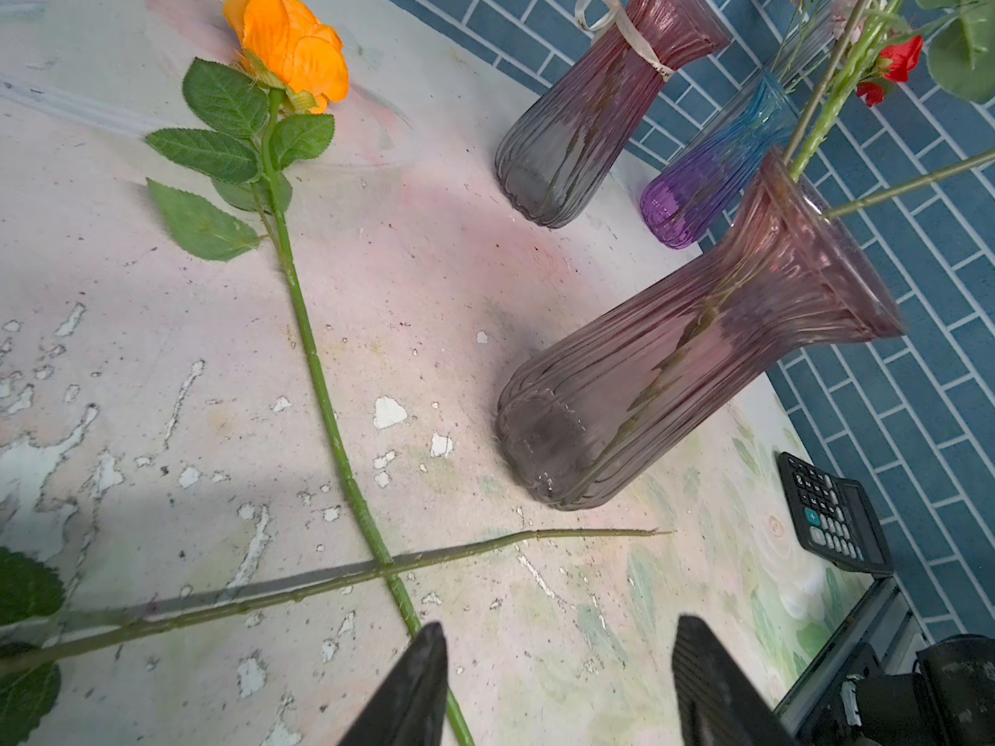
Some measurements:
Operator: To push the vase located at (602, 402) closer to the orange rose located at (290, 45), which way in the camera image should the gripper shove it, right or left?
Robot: left
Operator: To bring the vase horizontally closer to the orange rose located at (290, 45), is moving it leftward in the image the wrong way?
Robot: no
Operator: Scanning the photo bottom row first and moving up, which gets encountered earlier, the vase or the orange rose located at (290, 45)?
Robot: the vase
